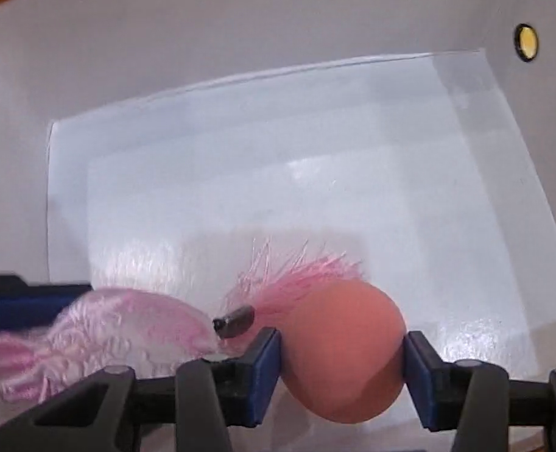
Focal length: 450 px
> Which has more distance from the camera: pixel [35, 52] or pixel [192, 398]?
pixel [35, 52]
> I need the actual distance from pixel [553, 52] to pixel [461, 293], not the on-screen one.
14.0 centimetres
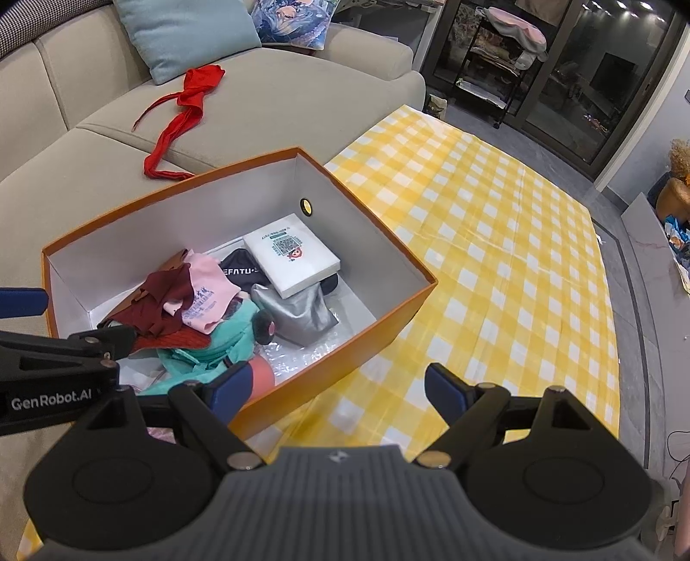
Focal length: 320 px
> Which has more distance from the camera: pixel [504, 228] or pixel [502, 152]?
pixel [502, 152]
> I need the actual distance from pixel [502, 152] to pixel [453, 128], not the on-screen one.
14.4 centimetres
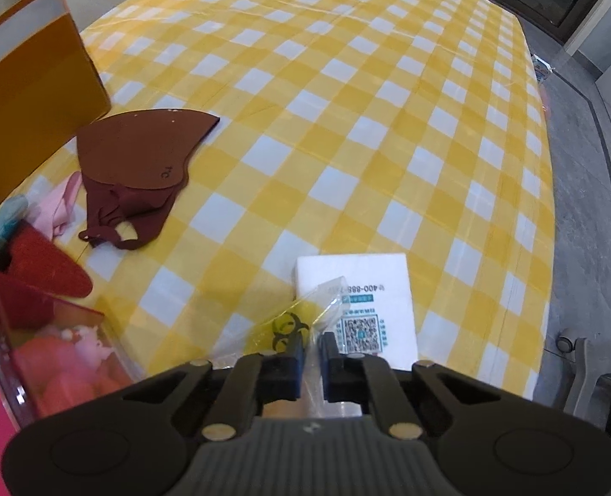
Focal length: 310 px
> Which has more distance from the camera: pixel [66, 418] or pixel [415, 348]?
pixel [415, 348]
> I need the actual distance from pixel [205, 384] to pixel [261, 277], not the on-screen one.
12.0 centimetres
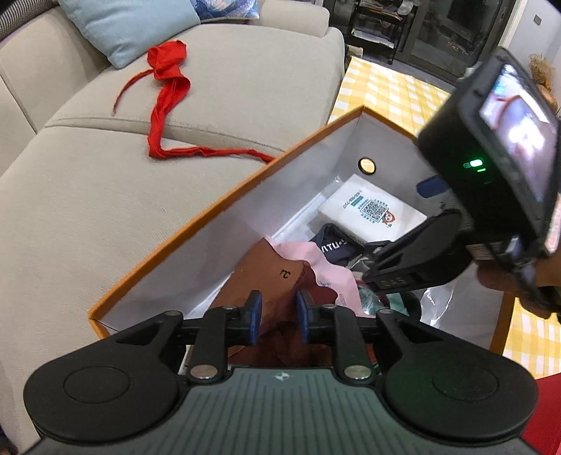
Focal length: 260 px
> Which has more distance from the camera: pixel [232, 23] or pixel [459, 190]?
pixel [232, 23]
> I need the actual distance from pixel [110, 96] to pixel [288, 233], not the on-screen one.
46.1 centimetres
